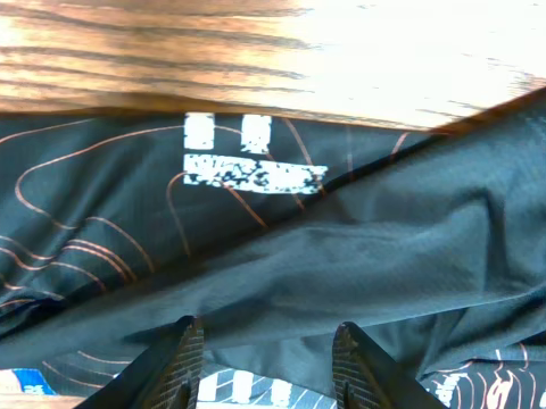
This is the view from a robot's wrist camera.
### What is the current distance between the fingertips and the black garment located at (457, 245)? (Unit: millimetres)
86mm.

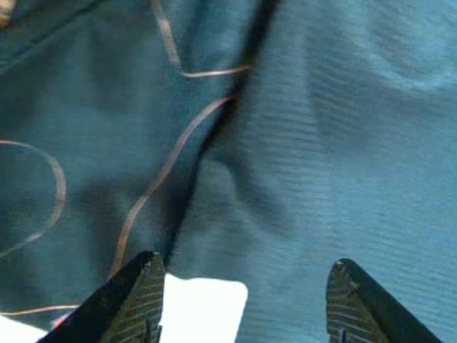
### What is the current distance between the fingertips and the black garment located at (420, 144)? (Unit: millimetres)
74mm.

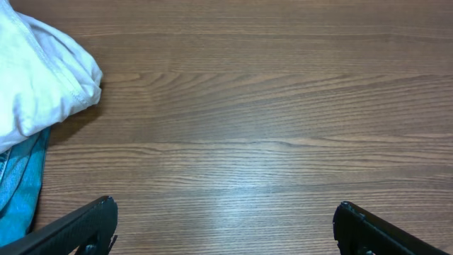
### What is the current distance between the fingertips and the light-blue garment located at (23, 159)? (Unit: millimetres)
322mm.

